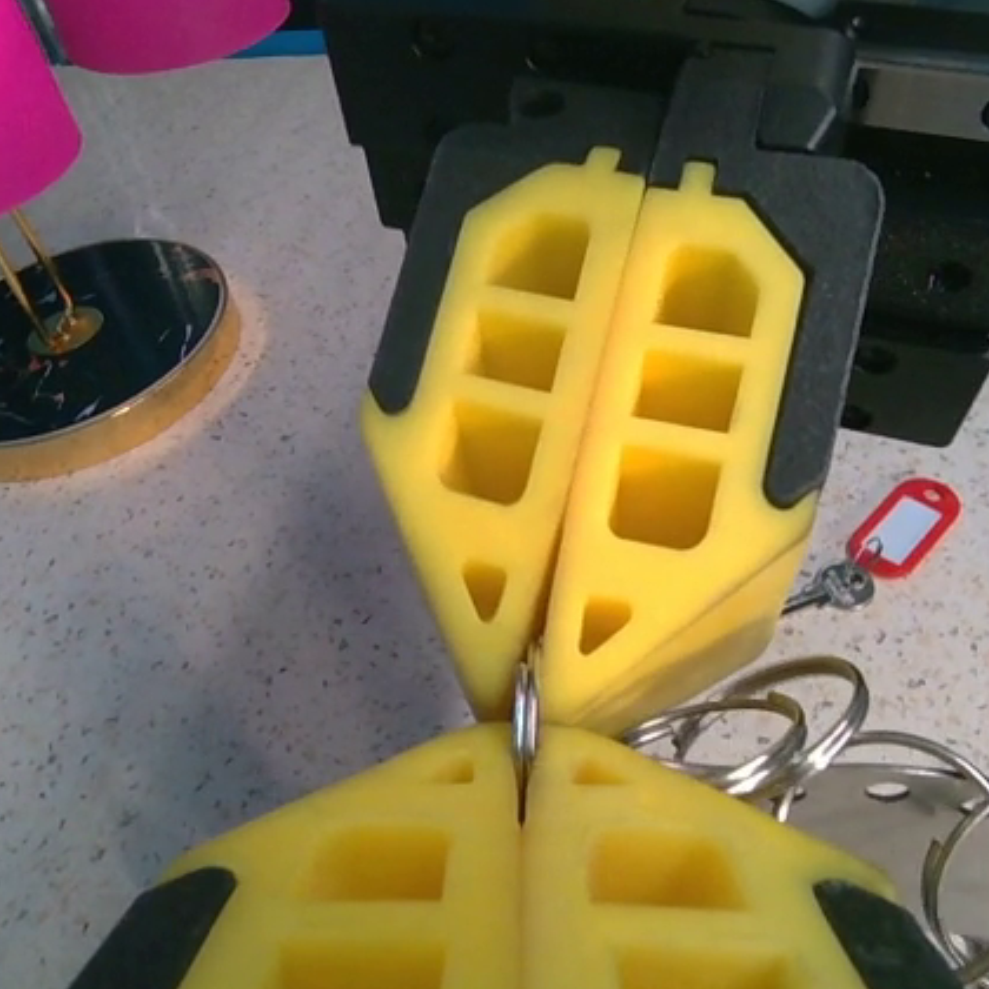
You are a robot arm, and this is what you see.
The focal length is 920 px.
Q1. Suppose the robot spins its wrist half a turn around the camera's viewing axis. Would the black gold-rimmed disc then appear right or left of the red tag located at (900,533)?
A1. right

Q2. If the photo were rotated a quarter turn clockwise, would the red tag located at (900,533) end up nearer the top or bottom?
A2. bottom

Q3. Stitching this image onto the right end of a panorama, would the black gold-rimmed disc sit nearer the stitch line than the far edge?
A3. yes

